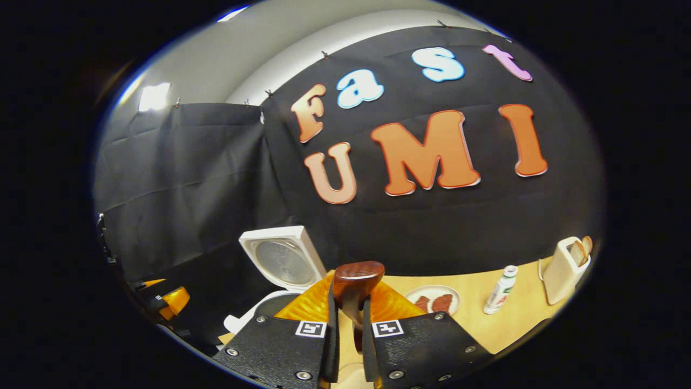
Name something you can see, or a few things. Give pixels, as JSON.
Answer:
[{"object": "white bottle", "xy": [499, 289]}]

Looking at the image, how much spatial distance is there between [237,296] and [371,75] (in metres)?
1.594

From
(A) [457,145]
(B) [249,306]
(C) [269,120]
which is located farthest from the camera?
(C) [269,120]

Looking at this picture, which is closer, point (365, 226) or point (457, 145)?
point (457, 145)

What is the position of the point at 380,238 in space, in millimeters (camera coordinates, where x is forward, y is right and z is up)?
(780, 156, -215)

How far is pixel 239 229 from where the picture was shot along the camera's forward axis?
0.929 meters

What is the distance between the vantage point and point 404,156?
0.629 metres

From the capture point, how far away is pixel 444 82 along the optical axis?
445 millimetres

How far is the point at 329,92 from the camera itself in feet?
2.430

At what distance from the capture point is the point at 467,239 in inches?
21.51

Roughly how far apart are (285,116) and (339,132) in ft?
1.592

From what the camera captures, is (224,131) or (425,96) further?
(224,131)

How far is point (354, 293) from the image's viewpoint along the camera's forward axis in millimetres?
92

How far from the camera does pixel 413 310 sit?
78 mm

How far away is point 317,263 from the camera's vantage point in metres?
0.401

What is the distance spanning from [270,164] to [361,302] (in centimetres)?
128.1

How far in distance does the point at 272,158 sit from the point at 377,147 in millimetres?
809

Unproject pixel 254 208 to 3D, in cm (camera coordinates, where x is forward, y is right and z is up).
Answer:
(102.8, -61.0, -8.1)
